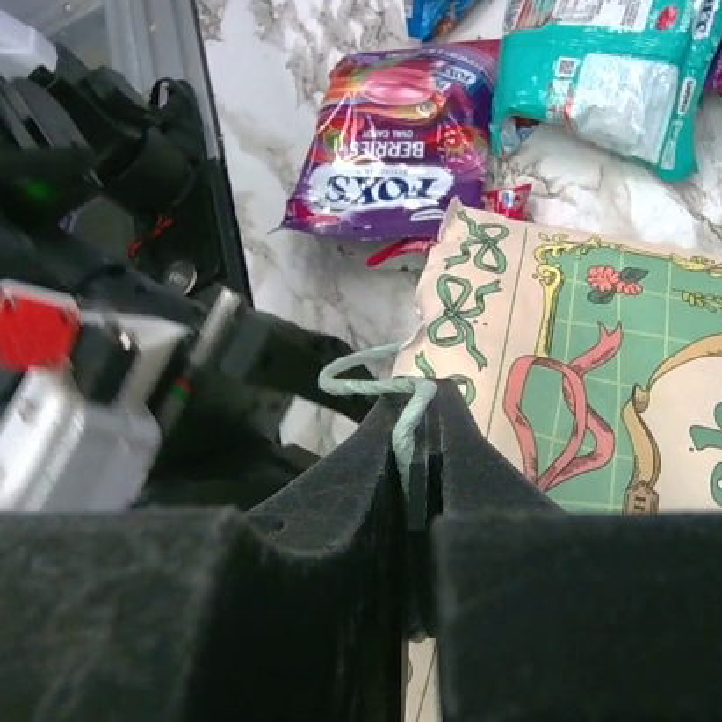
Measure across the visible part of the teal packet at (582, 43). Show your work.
Real size ≈ 13.2 cm
Edge pixels: (504, 31), (711, 63)
Size in pixels = √((711 - 504)² + (63 - 31)²) = 209 px
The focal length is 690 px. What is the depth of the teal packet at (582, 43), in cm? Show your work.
Distance = focal length · real size / size in pixels = 690 · 13.2 / 209 = 43.6 cm
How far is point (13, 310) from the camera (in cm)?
17.5
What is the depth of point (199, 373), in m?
0.233
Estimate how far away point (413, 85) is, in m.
0.461
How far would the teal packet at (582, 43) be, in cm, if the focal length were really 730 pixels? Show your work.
Distance = focal length · real size / size in pixels = 730 · 13.2 / 209 = 46.1 cm
